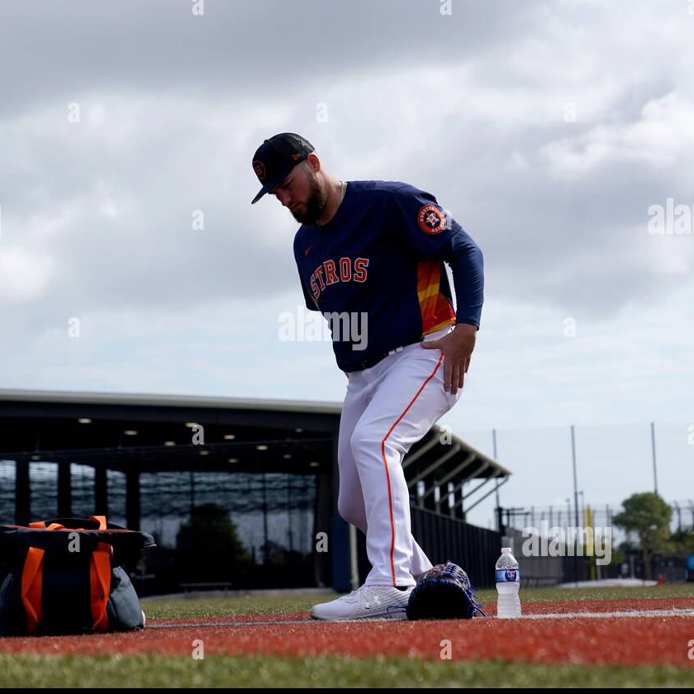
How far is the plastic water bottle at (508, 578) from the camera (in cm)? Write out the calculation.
Edges: (506, 547), (509, 618)
True size ≈ 36.0 cm
Size in the image = √((509 − 506)² + (618 − 547)²) = 71 px
Focal length ≈ 1070 px
Distance = focal length × true size ÷ size in the image = 1070 × 36.0 ÷ 71 = 542.5 cm
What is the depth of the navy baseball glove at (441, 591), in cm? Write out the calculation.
Edges: (406, 612), (484, 612)
True size ≈ 33.9 cm
Size in the image = 484 − 406 = 78 px
Distance = focal length × true size ÷ size in the image = 1070 × 33.9 ÷ 78 = 465.0 cm
